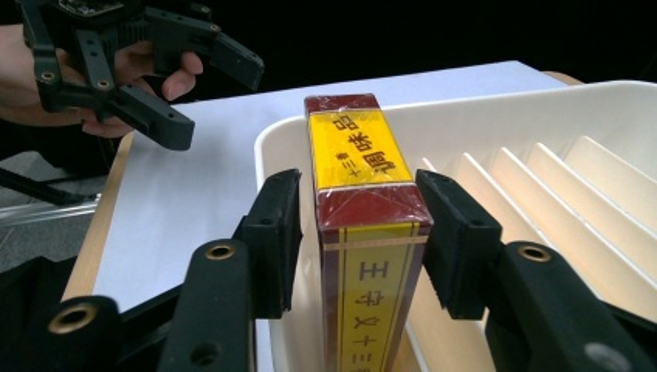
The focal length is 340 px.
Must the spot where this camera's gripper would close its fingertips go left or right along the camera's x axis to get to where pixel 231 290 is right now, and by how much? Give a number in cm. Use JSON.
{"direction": "left", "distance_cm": 2.5}

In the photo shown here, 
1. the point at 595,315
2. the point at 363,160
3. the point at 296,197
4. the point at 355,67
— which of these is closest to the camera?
the point at 595,315

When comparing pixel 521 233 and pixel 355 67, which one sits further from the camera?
pixel 355 67

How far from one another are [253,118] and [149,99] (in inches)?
7.26

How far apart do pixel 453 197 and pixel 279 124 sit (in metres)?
0.10

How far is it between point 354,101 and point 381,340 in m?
0.06

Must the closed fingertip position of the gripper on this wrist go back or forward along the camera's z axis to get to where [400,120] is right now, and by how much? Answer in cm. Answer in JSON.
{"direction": "forward", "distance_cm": 6.4}

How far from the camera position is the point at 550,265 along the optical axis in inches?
2.44

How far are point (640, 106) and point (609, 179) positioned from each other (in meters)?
0.05

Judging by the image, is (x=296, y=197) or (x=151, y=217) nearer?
(x=296, y=197)

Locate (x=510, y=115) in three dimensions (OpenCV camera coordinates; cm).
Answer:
(10.3, -3.9, 18.8)

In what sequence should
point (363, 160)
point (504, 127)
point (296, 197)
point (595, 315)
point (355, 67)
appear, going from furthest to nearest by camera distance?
point (355, 67) → point (504, 127) → point (296, 197) → point (363, 160) → point (595, 315)

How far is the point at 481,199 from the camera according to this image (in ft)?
0.59

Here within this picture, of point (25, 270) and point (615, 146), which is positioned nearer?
point (615, 146)

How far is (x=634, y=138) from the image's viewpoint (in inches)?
8.04

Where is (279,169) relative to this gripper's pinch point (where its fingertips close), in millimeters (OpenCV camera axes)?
(-33, -15, 58)

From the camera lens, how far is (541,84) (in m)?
0.41

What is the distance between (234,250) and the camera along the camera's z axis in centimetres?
6.8

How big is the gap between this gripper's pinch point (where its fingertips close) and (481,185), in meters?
0.10

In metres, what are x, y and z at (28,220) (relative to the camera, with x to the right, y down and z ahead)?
(-1.029, 0.121, 1.150)

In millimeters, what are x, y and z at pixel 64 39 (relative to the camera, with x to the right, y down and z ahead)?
(-142, -79, 180)

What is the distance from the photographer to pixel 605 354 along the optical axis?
0.04 meters

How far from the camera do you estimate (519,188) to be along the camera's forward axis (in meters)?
0.18

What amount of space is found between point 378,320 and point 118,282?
193 mm

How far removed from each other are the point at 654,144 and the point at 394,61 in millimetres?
1006

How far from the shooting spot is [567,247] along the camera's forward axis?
15.6cm

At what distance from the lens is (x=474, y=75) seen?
433 millimetres
